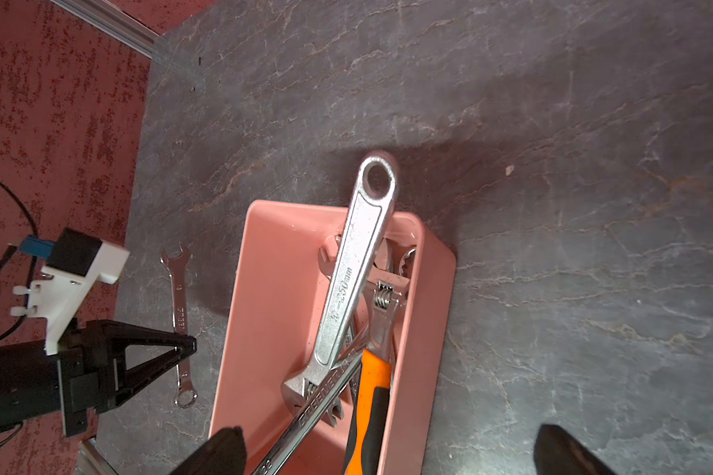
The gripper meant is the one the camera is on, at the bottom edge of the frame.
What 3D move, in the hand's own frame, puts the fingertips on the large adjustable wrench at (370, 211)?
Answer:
0.4 inches to the left, 1.3 inches up, 4.4 inches forward
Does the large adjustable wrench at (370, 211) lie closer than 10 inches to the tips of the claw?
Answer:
Yes
